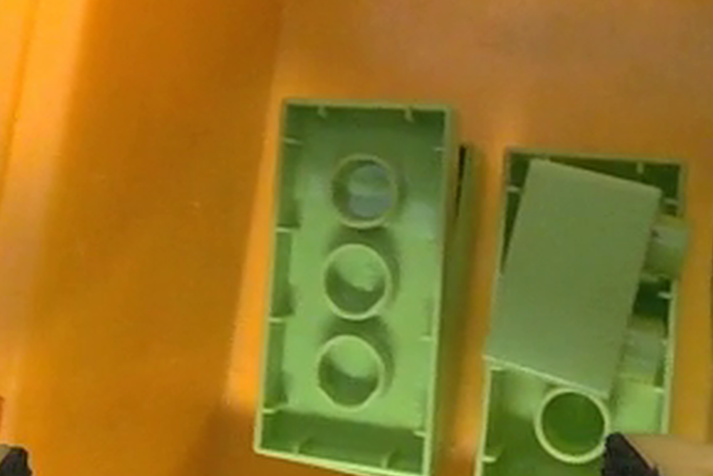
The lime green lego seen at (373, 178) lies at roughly 17.2 centimetres from the camera.
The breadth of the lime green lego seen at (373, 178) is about 3.2 centimetres.
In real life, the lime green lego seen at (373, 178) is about 6.3 centimetres long.
